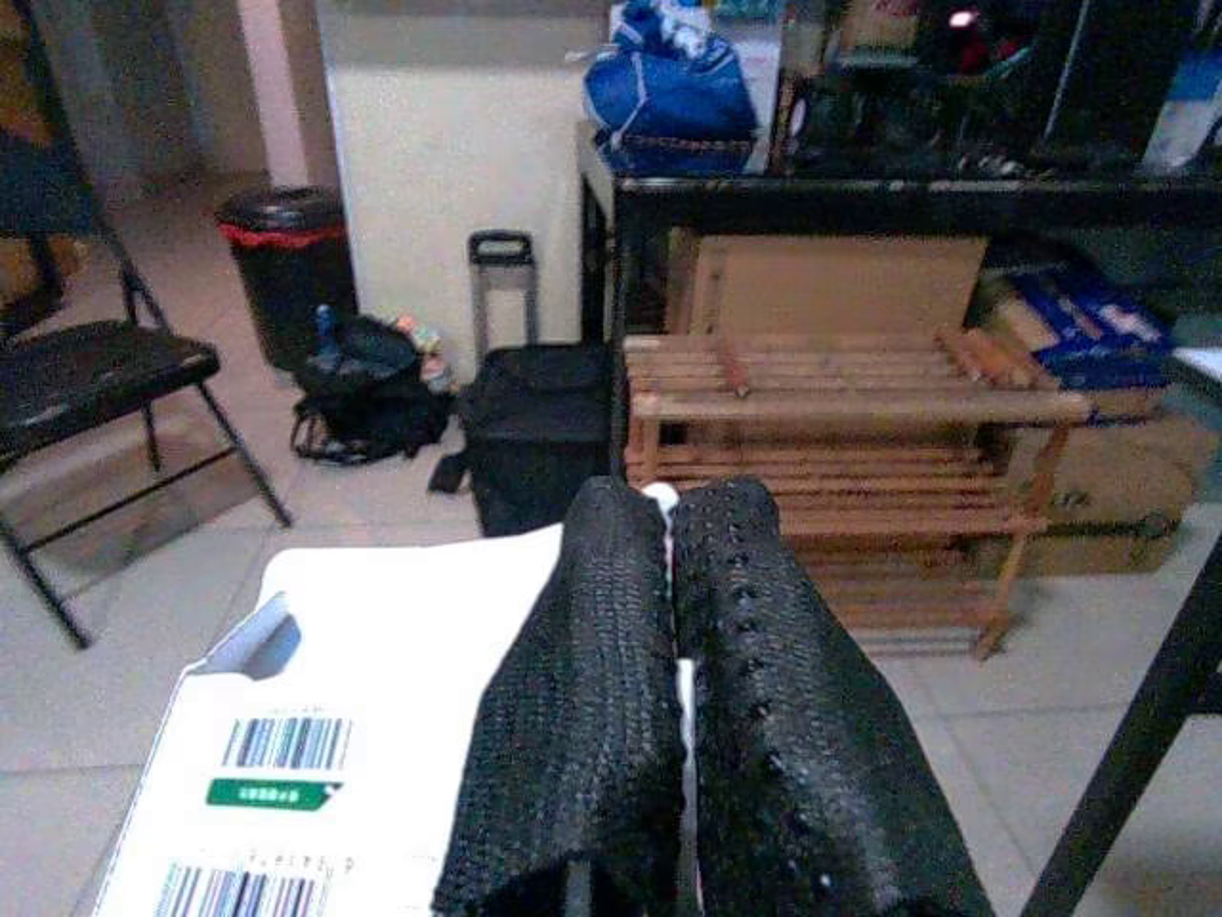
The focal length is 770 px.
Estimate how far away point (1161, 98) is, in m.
1.053
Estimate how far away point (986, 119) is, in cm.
112.7
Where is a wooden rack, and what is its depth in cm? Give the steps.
Location: (881, 516)
Edge pixels: (628, 371), (1043, 527)
Apparent size = sqrt((1043 - 628)^2 + (527 - 371)^2) = 443 px
Real size ≈ 59.9 cm
Distance from the camera = focal length * real size / apparent size = 770 * 59.9 / 443 = 104.1 cm
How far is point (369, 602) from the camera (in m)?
0.137
